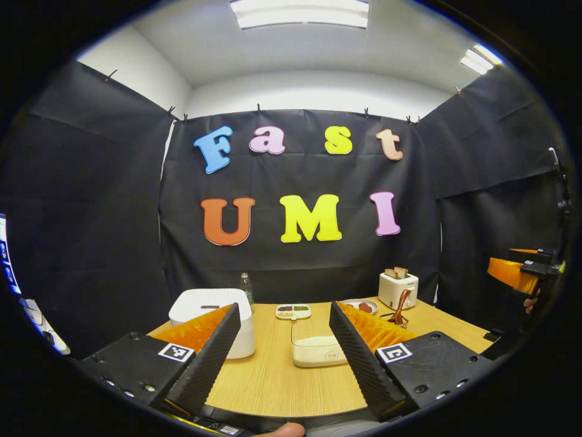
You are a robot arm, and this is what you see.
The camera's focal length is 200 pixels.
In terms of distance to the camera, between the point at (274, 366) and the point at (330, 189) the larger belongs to the point at (330, 189).
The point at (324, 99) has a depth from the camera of 1.193 m.
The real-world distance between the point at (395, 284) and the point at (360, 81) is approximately 1.891 m.
